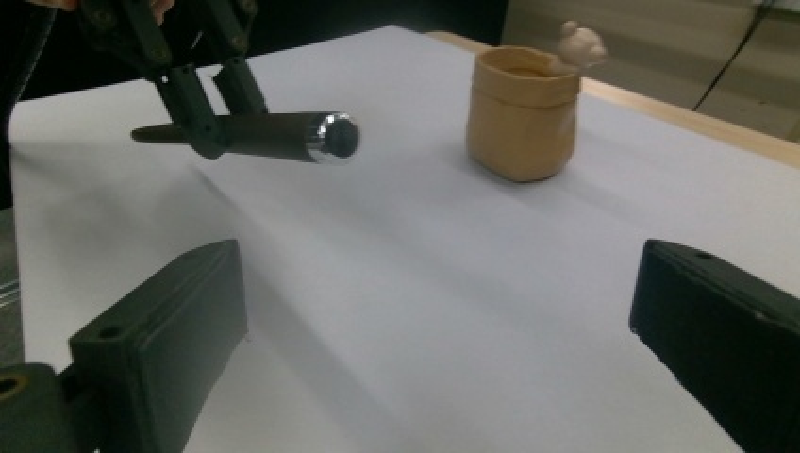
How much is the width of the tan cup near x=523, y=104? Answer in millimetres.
about 74 millimetres

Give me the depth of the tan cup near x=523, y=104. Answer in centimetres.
about 27.6 centimetres

